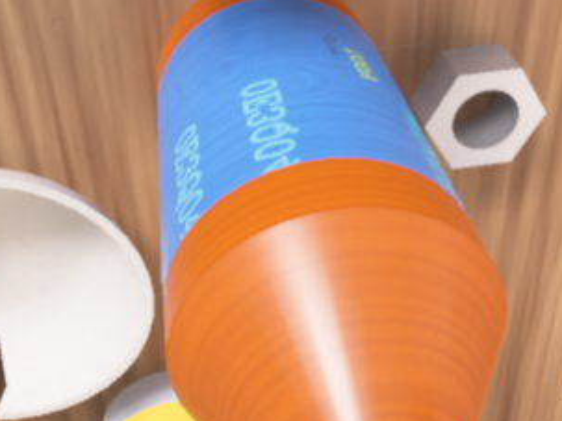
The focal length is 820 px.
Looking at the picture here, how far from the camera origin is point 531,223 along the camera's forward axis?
29.1 centimetres

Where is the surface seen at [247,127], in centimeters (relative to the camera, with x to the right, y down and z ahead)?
(-0.7, -1.7, 16.3)

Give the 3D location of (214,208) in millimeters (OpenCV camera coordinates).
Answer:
(-12, 0, 150)

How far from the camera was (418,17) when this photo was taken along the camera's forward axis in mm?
236

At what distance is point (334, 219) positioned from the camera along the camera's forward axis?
136 millimetres

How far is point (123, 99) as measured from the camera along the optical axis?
0.783 ft

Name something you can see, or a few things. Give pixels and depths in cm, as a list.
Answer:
- bottle (327, 292): 13.2 cm
- nut (492, 125): 25.4 cm

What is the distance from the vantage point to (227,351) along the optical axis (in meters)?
0.137

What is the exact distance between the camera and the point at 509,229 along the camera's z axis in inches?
11.46

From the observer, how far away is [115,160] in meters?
0.251

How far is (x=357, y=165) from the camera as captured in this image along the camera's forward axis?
147 mm
